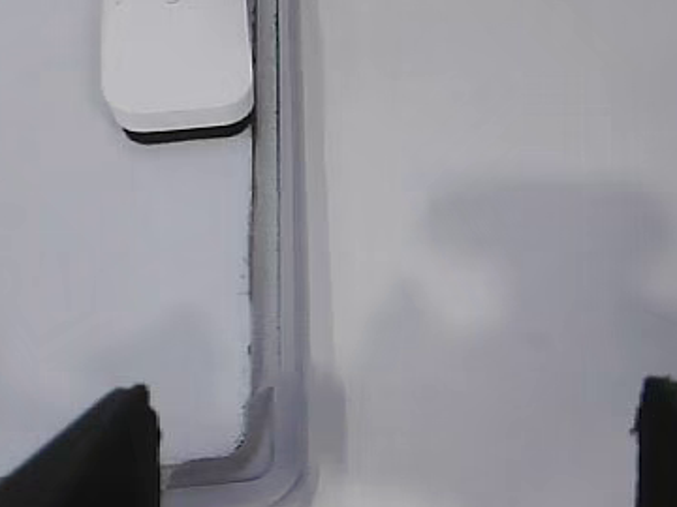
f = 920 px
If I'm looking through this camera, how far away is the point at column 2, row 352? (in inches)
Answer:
13.7 inches
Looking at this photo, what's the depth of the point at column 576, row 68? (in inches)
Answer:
17.5 inches
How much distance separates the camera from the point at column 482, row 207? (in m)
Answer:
0.392 meters
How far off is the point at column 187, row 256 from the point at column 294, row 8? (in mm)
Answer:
162 millimeters
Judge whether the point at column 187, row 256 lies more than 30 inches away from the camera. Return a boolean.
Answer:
False
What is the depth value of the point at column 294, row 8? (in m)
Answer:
0.467 meters
